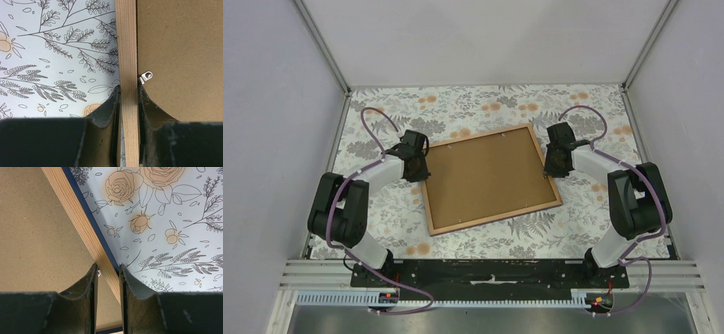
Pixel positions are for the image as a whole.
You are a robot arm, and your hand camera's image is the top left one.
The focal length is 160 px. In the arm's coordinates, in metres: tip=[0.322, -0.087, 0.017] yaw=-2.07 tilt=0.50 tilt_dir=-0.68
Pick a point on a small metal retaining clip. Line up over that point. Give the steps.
Small metal retaining clip: pixel (146, 76)
Spot straight below the gripper: (130, 90)
Offset right in the picture ≈ 0.015 m
Offset up in the picture ≈ 0.012 m
Picture right, in the arm's axes = (cos(yaw), sin(yaw)) = (cos(-2.07), sin(-2.07)) = (-0.479, -0.878)
Picture up, in the arm's axes = (-sin(yaw), cos(yaw)) = (0.878, -0.479)
Move = offset right × picture right + offset up × picture up = 0.015 × (-0.479, -0.878) + 0.012 × (0.878, -0.479) = (0.003, -0.019) m
Goal = tip + move = (0.322, -0.087) + (0.003, -0.019) = (0.325, -0.106) m
Distance to move = √(0.003² + (-0.019)²) = 0.019 m
Already lined up (within 0.02 m)? 0.019 < 0.02, so yes
